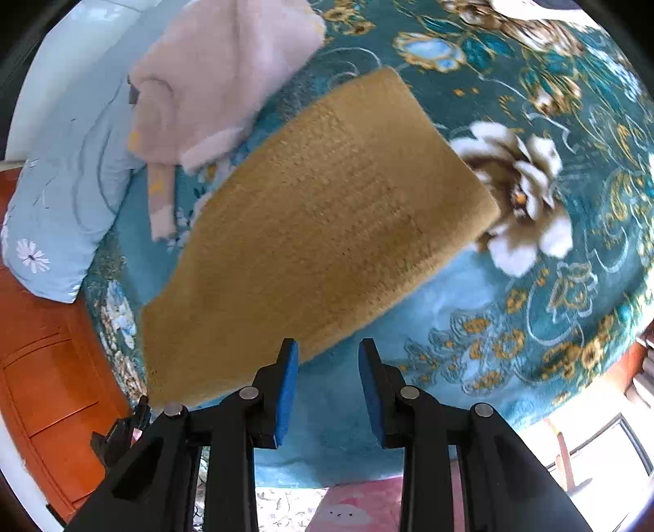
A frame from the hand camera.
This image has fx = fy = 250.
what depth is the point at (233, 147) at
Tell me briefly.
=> Roughly 280 millimeters from the viewpoint.
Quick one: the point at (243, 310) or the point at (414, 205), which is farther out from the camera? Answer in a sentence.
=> The point at (243, 310) is farther.
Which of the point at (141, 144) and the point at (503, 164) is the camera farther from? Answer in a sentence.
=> The point at (141, 144) is deeper.
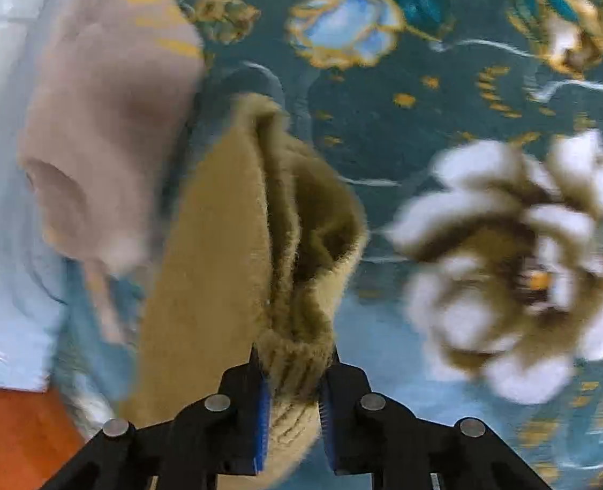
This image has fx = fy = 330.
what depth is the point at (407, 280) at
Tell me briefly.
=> Roughly 190 millimeters from the viewpoint.
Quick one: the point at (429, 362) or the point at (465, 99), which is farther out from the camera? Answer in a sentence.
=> The point at (429, 362) is farther.
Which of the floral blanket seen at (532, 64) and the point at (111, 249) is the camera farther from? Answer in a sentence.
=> The point at (111, 249) is deeper.
